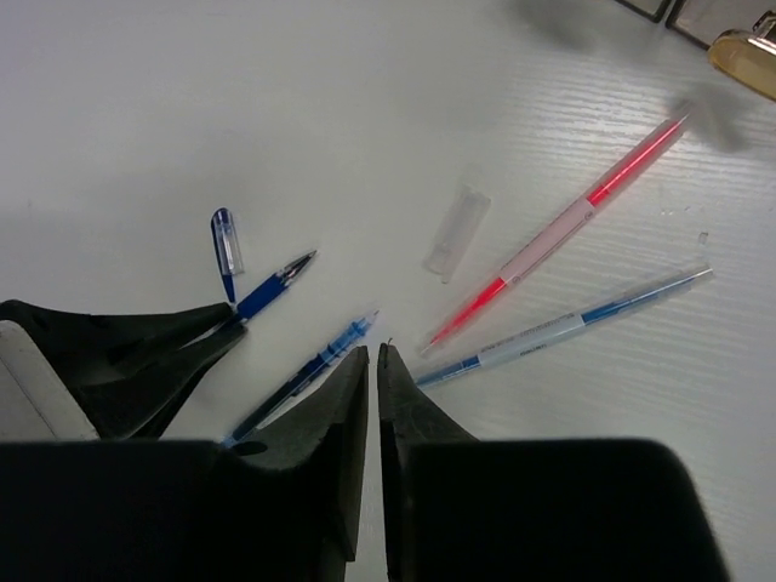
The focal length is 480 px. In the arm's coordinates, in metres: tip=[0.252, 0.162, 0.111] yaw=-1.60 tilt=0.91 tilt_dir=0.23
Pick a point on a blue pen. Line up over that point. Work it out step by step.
Blue pen: at (357, 330)
Spot straight below the gripper: (436, 333)
Offset right in the image ≈ -0.039 m
Offset up in the image ≈ 0.001 m
Image right, in the arm's axes = (cos(yaw), sin(yaw)) = (cos(-1.60), sin(-1.60)) = (-0.029, -1.000)
Image up, in the arm's axes = (-sin(yaw), cos(yaw)) = (1.000, -0.029)
Move = offset right · image right + offset up · image up = -0.039 · (-0.029, -1.000) + 0.001 · (1.000, -0.029) = (0.002, 0.039) m
Target = tip + move = (0.252, 0.162) + (0.002, 0.039) = (0.254, 0.201) m
Length of the move = √(0.002² + 0.039²) = 0.039 m
Already lined up (within 0.02 m)? 0.039 ≥ 0.02, so no
